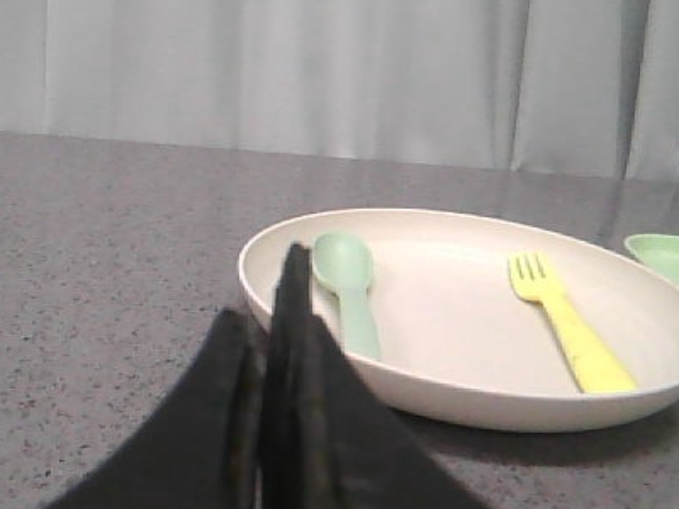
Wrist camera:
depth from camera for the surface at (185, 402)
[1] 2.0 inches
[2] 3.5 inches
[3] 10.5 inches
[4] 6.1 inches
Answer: 2
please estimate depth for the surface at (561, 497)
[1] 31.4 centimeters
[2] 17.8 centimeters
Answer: 1
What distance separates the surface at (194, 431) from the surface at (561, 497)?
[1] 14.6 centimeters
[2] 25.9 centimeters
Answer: 2
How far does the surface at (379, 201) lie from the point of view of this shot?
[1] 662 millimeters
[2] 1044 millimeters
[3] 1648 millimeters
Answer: 1
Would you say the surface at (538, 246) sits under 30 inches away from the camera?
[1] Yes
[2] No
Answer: 1
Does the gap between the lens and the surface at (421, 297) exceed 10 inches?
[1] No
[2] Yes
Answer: 2
